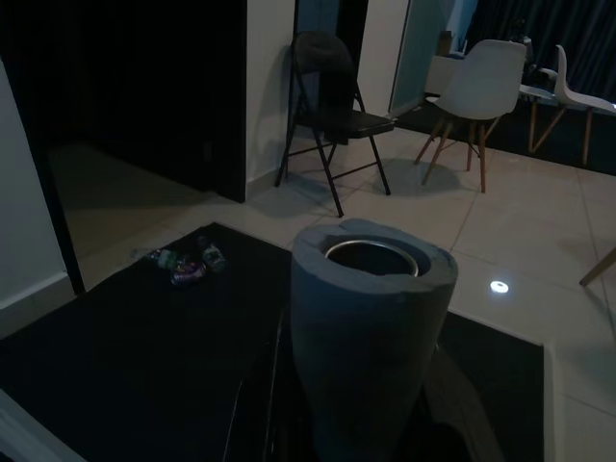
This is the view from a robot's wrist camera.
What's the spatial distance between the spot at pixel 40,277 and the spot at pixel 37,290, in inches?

Around 1.5in

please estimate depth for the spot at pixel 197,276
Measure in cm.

Around 139.9cm

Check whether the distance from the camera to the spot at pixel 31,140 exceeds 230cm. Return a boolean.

False

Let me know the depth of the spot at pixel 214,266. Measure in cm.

Around 146.2cm

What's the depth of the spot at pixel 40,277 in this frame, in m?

Around 1.172m

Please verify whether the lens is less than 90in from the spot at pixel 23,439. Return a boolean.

True

